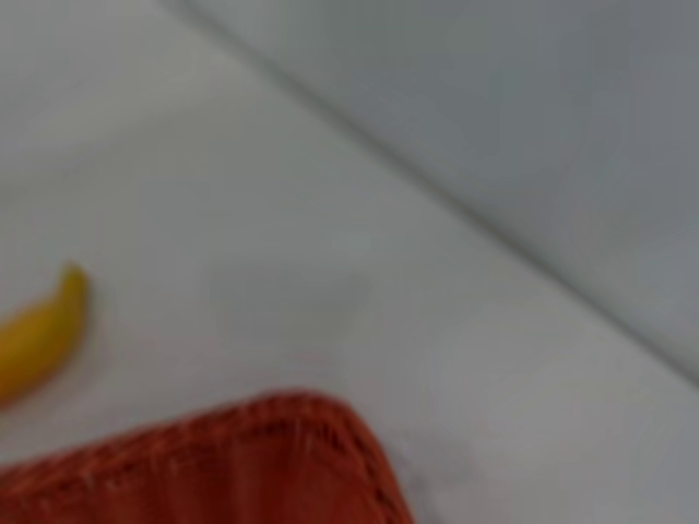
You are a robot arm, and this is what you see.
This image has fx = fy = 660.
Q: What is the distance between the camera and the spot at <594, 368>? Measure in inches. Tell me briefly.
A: Roughly 15.6 in.
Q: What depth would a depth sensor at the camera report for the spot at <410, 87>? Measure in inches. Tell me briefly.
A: 16.4 in, roughly.
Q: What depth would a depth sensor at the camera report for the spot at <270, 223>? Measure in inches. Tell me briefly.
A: Roughly 17.4 in from the viewpoint.
